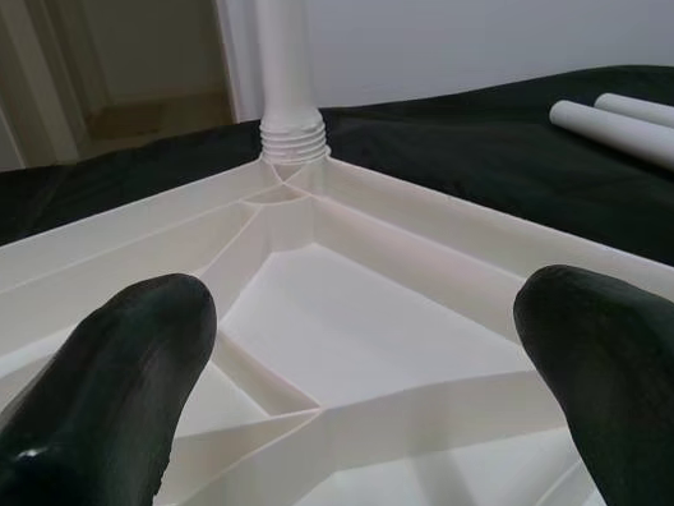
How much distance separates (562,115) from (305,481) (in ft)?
1.572

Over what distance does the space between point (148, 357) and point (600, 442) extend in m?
0.066

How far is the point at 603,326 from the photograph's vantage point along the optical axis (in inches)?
2.98

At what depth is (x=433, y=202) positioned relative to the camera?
1.050 ft

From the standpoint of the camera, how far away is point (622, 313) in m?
0.074

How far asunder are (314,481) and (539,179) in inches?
12.78

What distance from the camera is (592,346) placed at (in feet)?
0.255

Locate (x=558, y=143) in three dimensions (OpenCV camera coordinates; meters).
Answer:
(0.209, -0.103, 0.498)

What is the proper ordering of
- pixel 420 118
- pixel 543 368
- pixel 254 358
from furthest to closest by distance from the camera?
pixel 420 118 > pixel 254 358 > pixel 543 368

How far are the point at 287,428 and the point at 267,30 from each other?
27.3 cm

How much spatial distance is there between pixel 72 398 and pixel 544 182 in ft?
1.358

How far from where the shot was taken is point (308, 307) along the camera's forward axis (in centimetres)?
27.7

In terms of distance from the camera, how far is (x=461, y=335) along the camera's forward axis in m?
0.249

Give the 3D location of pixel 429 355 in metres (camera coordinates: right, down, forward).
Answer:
(0.042, 0.047, 0.237)

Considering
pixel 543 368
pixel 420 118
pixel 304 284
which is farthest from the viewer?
pixel 420 118

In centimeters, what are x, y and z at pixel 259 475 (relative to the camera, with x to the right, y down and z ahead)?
(-2.5, 7.3, 16.7)

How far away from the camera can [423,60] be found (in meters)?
0.581

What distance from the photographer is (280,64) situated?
0.358 metres

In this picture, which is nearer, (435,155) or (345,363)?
(345,363)

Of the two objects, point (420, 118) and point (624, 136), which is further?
point (420, 118)

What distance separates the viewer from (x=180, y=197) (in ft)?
1.105

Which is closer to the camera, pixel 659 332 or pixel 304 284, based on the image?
pixel 659 332

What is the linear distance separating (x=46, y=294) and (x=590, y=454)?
255 millimetres
